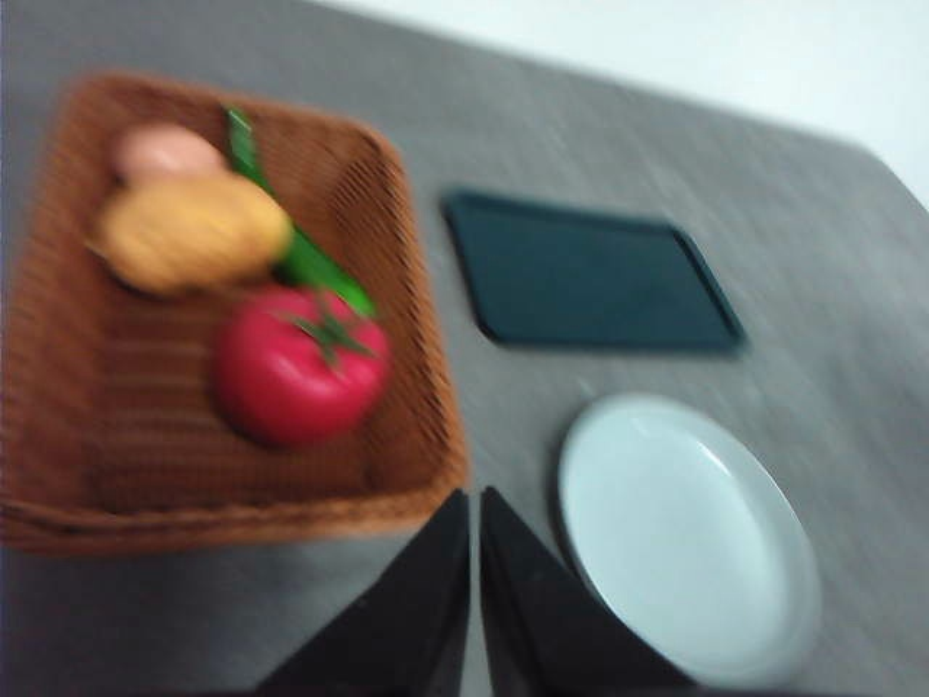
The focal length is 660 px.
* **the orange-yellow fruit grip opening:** 6.2 cm
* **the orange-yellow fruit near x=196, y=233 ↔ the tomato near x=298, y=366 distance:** 10.0 cm
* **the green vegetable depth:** 39.3 cm
